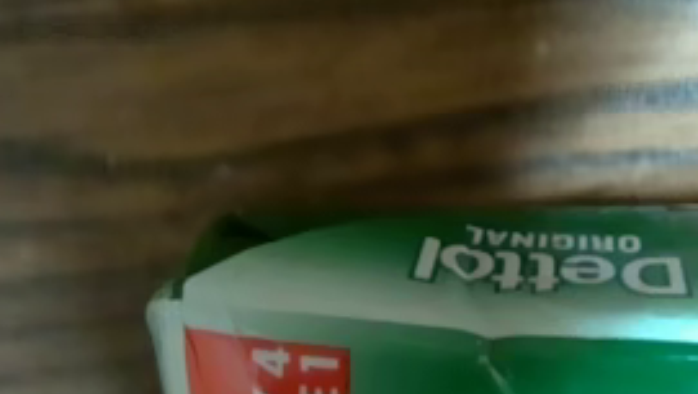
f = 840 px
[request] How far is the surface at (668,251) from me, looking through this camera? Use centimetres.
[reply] about 6.7 centimetres
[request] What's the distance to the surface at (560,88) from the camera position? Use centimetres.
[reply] about 7.3 centimetres
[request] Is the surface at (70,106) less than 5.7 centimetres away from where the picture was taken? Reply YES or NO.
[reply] NO
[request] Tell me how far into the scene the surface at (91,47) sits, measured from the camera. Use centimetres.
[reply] about 7.8 centimetres
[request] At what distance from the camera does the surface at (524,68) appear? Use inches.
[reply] about 2.9 inches
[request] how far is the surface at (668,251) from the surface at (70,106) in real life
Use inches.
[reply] about 2.1 inches
